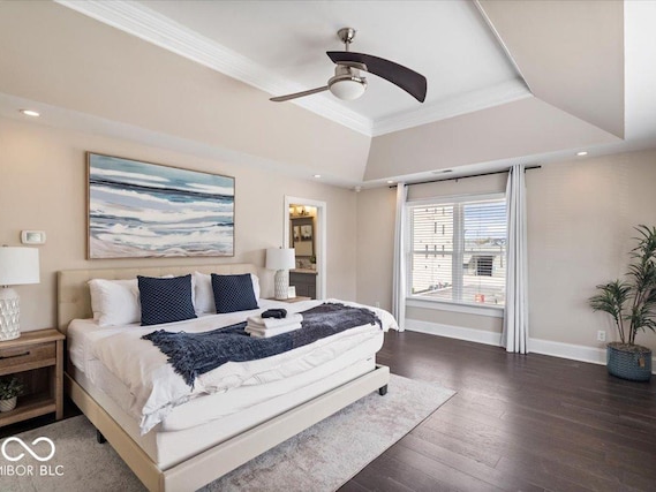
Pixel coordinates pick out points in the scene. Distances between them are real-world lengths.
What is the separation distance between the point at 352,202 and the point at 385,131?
2011 millimetres

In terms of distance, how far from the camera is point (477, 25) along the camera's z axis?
8.66 ft

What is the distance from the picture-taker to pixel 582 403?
10.3 feet

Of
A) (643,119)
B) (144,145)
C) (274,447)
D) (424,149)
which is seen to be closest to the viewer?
(274,447)

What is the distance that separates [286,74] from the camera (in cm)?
349

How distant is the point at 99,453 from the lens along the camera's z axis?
248cm

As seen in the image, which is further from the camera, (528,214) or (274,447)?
(528,214)

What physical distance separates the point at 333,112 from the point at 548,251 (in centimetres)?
341

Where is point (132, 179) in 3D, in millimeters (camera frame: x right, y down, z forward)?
(-2012, -690, 3657)

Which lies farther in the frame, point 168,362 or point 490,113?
point 490,113

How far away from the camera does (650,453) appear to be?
2.36m

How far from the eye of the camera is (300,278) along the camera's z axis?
6.89m

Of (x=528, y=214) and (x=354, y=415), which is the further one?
(x=528, y=214)

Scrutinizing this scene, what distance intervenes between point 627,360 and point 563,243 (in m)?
1.52

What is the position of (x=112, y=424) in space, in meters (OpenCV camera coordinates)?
(-1.40, 1.17, 2.32)

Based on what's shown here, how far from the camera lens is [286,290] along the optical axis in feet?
16.0

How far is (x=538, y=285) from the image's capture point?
465 cm

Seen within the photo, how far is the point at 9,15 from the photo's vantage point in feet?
7.28

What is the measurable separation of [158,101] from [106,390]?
2337 millimetres

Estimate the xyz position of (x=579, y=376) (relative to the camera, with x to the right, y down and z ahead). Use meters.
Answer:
(2.86, 1.48, 3.81)

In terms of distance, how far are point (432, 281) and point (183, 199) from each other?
13.4ft

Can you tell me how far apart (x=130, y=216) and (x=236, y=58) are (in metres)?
1.91

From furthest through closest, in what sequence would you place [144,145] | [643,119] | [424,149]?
[424,149] → [144,145] → [643,119]
